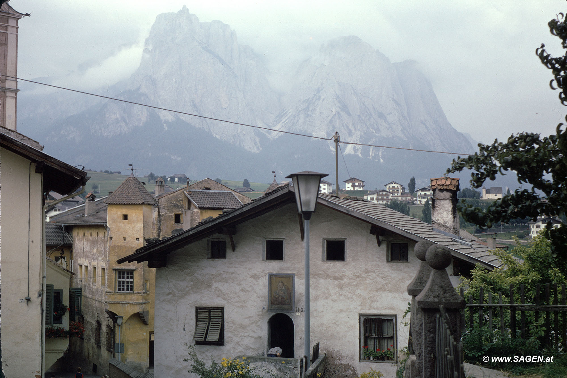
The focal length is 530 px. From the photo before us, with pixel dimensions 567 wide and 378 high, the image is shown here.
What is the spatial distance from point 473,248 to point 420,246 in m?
10.0

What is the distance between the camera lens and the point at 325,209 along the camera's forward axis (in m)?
15.6

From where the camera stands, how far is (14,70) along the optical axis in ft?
83.1

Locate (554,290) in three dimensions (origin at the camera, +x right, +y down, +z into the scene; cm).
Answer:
(444, 166, 865)

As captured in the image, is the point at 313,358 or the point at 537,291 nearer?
the point at 537,291

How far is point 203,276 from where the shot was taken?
16.0m

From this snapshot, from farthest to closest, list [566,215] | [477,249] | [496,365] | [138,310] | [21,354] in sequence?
[138,310] > [477,249] > [21,354] > [496,365] > [566,215]

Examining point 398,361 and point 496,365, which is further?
point 398,361

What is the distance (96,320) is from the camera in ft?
142

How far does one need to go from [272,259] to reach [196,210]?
96.0 ft

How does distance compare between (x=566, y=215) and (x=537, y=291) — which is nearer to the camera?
(x=566, y=215)

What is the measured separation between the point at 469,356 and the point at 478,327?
3.39 ft

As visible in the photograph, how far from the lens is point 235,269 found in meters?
15.9

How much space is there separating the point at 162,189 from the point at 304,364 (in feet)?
159

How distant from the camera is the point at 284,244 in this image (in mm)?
15836

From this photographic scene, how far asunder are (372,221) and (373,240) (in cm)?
100

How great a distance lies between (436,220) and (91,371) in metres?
34.9

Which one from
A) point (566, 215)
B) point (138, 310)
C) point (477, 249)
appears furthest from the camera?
point (138, 310)

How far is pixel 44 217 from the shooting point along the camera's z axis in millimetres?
12211

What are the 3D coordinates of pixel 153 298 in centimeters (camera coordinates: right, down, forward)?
(-994, 836, 4038)

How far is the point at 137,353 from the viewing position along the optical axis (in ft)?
126

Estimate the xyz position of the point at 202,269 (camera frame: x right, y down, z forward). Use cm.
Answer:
(-245, 245, 1605)

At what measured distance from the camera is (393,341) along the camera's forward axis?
15.0 meters
